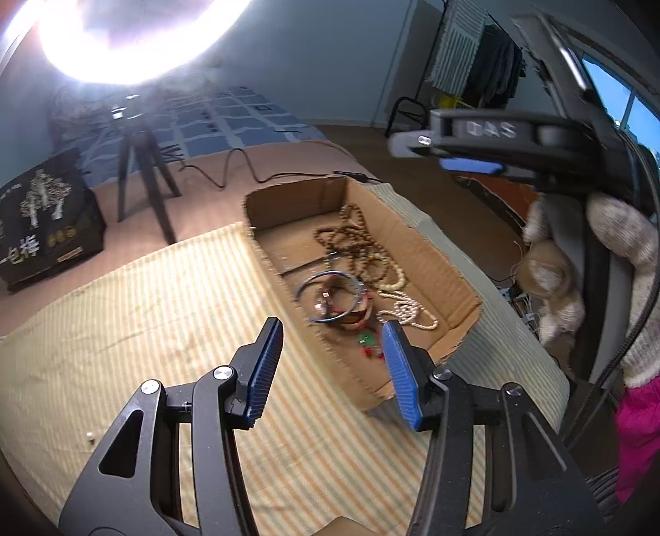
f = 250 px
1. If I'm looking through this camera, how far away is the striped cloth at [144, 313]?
Approximately 8.5 inches.
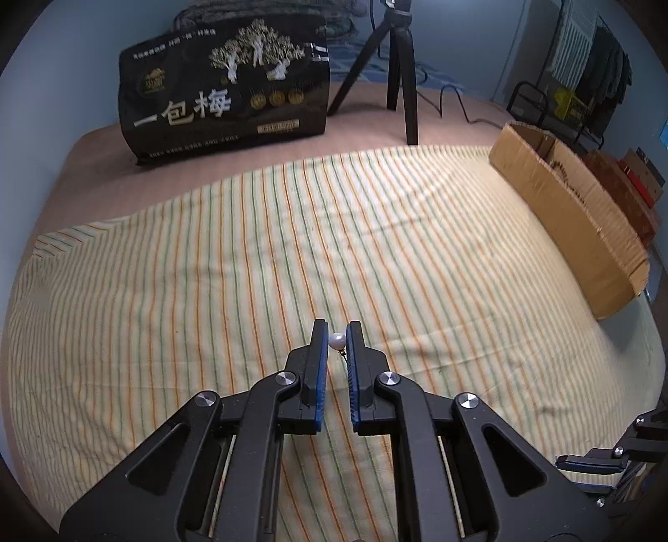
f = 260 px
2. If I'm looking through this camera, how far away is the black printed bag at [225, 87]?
Approximately 7.9 inches.
